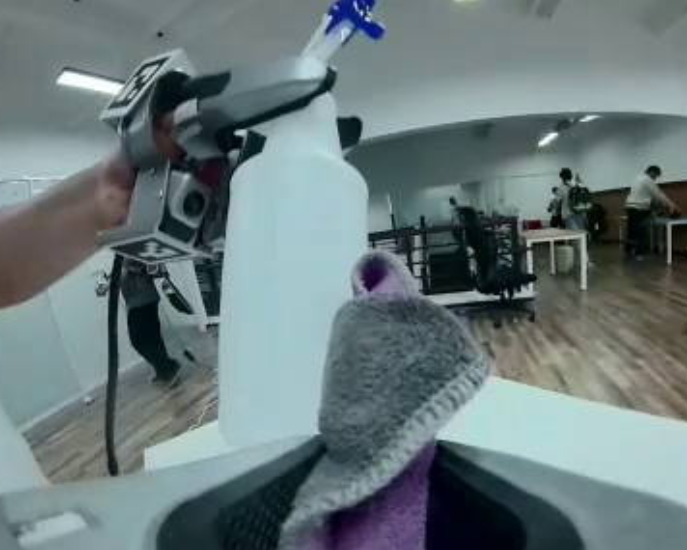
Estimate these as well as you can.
Quick one: depth of the bottle at column 290, row 261? I need it in meters.
Answer:
Approximately 0.14 metres.
What is the distance between the camera and the cloth at column 384, row 435? I need it in meters.
Answer:
About 0.07 metres from the camera.
Is the spot at pixel column 585, row 78 set back farther from the camera than the spot at pixel column 232, row 247?
Answer:
Yes
What's the distance to the spot at pixel column 290, row 321 from the camera position? I need it in meters.
Answer:
Close to 0.13 metres.
In this picture, how far from the camera is the spot at pixel column 612, row 155? I need it in meters.
Answer:
Maybe 4.30 metres.
How far from the bottle at column 290, row 261 is the cloth at column 384, row 435? I need it in meters.
Answer:
They're about 0.09 metres apart.
Camera distance of the spot at pixel column 574, row 373? I need it in meters.
Answer:
Around 1.49 metres.
